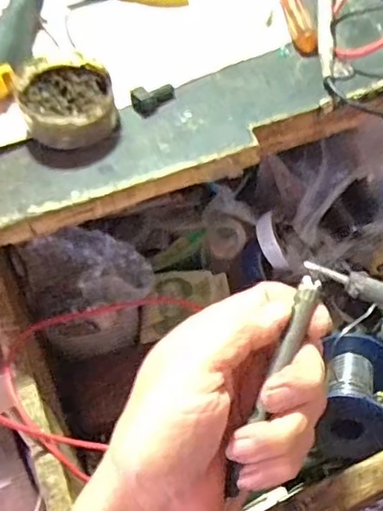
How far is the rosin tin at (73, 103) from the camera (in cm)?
33.0
